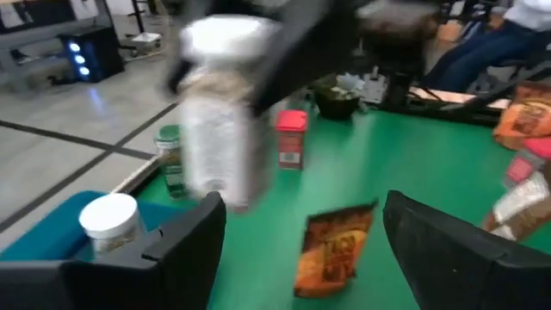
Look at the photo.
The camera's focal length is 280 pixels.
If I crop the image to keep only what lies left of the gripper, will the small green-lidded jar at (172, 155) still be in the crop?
yes
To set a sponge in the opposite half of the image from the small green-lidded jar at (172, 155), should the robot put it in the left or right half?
right
